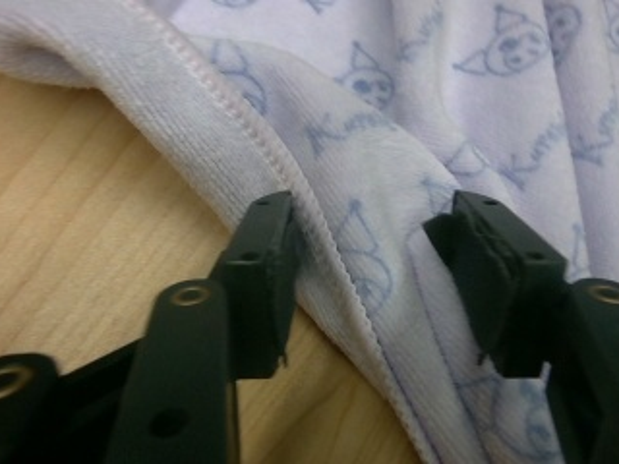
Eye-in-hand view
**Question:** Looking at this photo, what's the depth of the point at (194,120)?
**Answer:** About 4 in

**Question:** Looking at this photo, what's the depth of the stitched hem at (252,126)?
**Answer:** About 4 in

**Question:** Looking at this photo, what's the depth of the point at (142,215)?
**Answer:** About 5 in

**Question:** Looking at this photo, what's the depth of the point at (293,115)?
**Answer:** About 4 in

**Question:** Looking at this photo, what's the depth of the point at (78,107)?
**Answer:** About 5 in

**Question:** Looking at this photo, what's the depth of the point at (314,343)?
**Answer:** About 4 in

